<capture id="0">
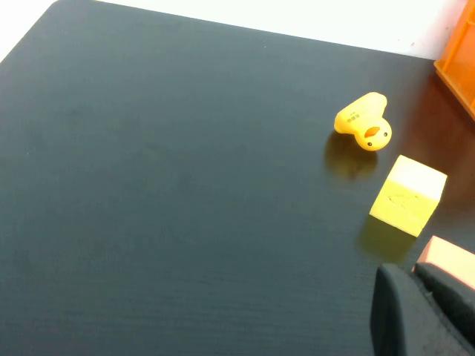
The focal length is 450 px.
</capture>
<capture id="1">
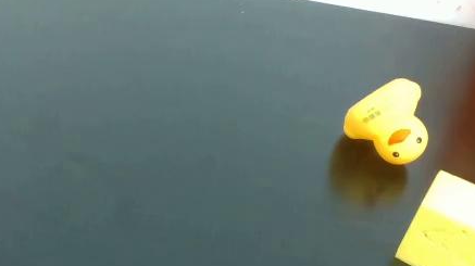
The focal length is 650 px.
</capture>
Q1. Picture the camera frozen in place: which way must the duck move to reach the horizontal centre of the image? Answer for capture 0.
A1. left

